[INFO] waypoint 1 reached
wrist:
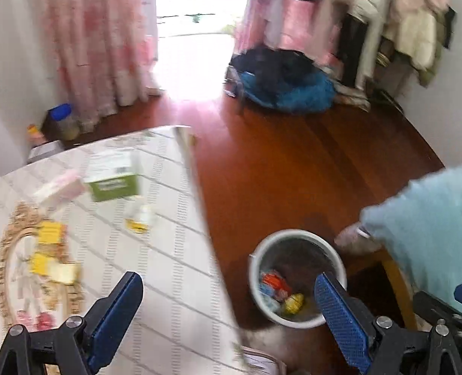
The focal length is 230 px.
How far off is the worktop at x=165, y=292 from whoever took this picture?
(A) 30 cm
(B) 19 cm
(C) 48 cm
A
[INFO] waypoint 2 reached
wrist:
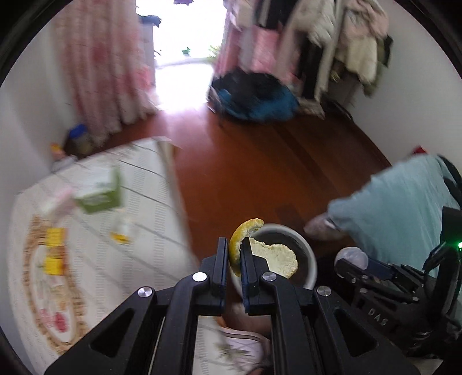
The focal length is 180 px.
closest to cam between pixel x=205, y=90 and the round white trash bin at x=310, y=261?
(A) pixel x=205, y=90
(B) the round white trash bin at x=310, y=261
B
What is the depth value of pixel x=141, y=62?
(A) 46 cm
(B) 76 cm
B
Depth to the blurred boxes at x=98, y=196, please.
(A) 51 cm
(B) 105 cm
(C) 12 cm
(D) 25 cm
D
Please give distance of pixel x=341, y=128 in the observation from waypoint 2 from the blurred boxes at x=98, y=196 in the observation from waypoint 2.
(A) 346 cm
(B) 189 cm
B
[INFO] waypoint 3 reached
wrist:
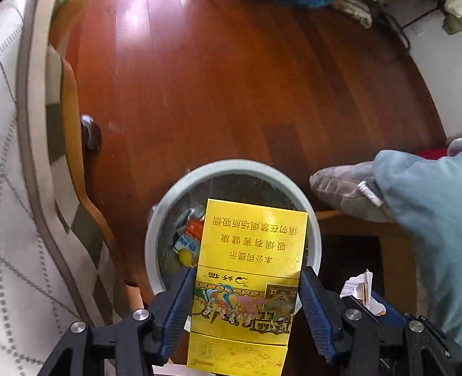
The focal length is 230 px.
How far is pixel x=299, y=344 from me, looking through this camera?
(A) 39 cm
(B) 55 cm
B
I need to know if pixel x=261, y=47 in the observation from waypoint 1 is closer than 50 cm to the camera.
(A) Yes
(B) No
B
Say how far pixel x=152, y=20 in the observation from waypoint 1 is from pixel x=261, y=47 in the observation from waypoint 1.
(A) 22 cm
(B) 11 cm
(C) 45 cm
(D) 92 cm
D
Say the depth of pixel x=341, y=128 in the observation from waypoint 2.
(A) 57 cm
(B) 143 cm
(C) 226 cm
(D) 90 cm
B
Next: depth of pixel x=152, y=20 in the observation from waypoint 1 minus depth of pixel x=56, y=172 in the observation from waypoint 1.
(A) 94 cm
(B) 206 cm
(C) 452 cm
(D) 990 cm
A
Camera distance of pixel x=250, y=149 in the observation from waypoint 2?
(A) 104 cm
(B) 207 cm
A
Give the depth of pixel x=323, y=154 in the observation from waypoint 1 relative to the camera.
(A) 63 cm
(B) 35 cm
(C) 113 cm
C
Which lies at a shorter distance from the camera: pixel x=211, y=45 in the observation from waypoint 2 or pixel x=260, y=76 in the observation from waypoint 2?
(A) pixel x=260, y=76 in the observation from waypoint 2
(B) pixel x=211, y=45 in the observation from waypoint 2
A
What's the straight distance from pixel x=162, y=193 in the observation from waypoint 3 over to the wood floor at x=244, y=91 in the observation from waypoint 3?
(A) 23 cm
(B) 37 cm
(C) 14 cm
B
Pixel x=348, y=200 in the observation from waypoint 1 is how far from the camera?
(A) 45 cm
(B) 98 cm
B
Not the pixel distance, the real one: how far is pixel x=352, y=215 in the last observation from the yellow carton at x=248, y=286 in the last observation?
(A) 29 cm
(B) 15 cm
A
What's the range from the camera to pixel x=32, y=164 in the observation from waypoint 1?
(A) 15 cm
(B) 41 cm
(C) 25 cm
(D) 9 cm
B
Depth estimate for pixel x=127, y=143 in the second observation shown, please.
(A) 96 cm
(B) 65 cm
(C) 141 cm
A
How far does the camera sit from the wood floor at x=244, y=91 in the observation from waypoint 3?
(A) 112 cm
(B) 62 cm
B
